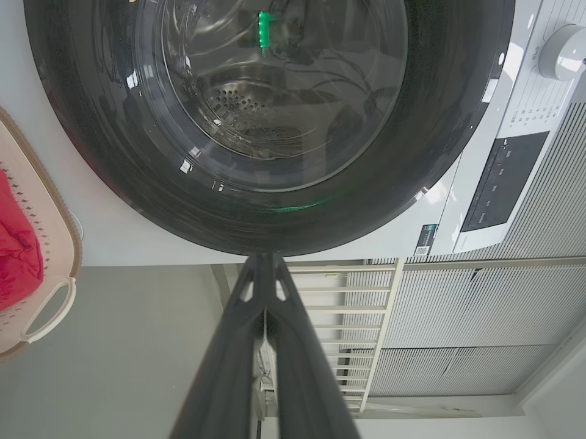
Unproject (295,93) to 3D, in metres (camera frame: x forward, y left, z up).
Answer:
(0.384, -0.004, 0.164)

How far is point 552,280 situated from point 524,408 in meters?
1.242

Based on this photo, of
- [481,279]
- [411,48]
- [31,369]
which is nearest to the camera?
[411,48]

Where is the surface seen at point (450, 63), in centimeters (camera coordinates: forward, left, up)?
(31.1, -16.0, 15.9)

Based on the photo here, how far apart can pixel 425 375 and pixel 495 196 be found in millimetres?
2515

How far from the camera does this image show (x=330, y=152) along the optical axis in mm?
401

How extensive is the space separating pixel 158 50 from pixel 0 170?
25.7 centimetres

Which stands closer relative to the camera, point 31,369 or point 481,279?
point 31,369

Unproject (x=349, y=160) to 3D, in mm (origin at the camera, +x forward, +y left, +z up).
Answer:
(397, -73, 78)

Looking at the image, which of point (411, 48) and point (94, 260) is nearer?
point (411, 48)

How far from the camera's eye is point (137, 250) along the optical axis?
497mm

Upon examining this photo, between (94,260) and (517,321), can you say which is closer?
(94,260)

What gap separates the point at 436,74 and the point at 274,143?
206 mm

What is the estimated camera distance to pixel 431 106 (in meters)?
0.340

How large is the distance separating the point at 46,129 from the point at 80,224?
0.162m

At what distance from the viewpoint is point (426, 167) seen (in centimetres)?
37.2

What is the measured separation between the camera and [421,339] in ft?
7.378

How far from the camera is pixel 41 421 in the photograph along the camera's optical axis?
1.609 feet

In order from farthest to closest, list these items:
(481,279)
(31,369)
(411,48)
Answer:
(481,279) > (31,369) > (411,48)

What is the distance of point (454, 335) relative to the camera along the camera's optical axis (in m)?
2.205

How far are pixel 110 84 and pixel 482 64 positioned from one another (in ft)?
1.286

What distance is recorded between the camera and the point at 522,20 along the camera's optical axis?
1.066 feet

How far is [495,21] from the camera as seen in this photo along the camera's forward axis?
0.906 feet
